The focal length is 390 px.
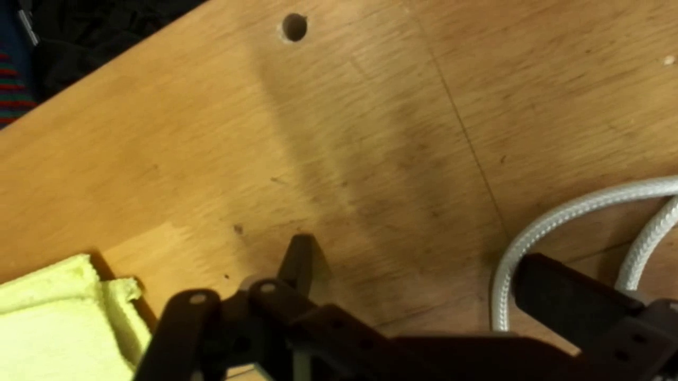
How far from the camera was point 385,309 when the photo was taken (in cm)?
15.8

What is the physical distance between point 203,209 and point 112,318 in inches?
2.48

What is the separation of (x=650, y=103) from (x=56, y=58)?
1.390 meters

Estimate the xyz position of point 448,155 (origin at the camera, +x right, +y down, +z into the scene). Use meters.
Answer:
(0.039, -0.013, 0.141)

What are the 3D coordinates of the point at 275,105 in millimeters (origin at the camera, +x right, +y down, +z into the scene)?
(-25, -33, 147)

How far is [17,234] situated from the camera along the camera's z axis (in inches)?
7.08

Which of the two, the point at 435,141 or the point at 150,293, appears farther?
the point at 150,293

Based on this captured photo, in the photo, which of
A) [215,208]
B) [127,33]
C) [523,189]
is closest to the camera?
[523,189]

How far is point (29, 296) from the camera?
0.172m

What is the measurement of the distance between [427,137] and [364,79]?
1.22 inches

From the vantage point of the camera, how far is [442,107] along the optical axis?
0.451 ft

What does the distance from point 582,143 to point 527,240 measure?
0.038 meters

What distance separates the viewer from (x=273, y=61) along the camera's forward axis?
0.471ft

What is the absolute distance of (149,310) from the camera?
177 millimetres

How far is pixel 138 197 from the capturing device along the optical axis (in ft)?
0.542

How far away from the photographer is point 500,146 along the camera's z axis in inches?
5.40

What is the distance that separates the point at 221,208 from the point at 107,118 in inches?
2.35

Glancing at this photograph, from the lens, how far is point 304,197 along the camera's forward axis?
15.3 centimetres

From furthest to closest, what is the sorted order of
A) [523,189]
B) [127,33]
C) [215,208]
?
[127,33]
[215,208]
[523,189]

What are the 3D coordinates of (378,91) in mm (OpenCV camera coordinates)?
(14, -37, 140)

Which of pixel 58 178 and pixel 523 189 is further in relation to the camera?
pixel 58 178

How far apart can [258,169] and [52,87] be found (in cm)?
129.4

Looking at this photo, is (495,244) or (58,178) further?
(58,178)
